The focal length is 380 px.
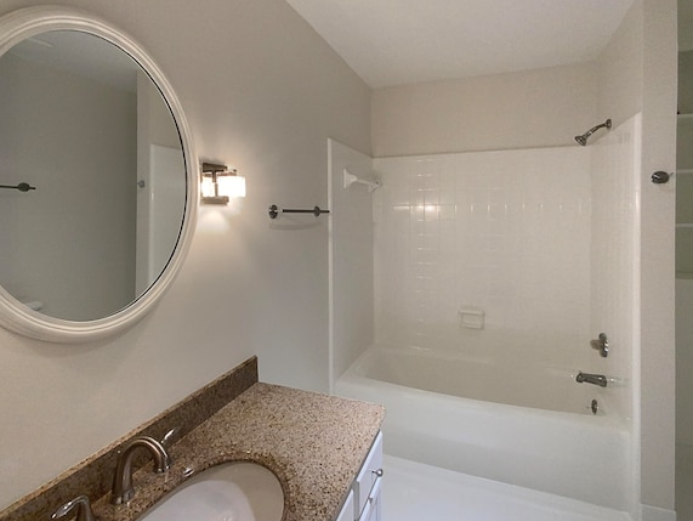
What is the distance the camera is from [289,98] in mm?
1877

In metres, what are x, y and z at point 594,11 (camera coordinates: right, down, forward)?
(1.25, -1.26, 1.99)

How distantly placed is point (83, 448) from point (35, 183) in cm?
63

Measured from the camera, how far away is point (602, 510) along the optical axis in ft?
6.34

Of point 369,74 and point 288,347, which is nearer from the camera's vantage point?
point 288,347

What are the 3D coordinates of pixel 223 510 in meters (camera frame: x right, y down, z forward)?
(-0.34, 0.69, 1.03)

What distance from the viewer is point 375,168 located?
3158 millimetres

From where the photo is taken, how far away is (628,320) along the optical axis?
77.0 inches

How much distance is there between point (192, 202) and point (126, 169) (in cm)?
22

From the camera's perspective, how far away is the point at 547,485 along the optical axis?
2.03 meters

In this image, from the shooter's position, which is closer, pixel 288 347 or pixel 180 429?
pixel 180 429

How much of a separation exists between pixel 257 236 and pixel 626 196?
185 cm

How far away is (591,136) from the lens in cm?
261

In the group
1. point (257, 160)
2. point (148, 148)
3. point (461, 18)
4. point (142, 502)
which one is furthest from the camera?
point (461, 18)

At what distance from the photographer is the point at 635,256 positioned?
1.87m

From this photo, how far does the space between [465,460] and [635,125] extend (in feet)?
6.33

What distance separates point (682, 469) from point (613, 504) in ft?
2.34

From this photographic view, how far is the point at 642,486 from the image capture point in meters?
1.85

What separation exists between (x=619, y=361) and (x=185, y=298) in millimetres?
2202

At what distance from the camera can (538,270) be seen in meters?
2.77

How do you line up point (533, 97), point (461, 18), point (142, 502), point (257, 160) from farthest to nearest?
point (533, 97) → point (461, 18) → point (257, 160) → point (142, 502)

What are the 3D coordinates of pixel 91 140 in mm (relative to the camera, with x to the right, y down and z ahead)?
(-644, -303, 965)

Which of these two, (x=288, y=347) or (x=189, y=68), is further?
(x=288, y=347)
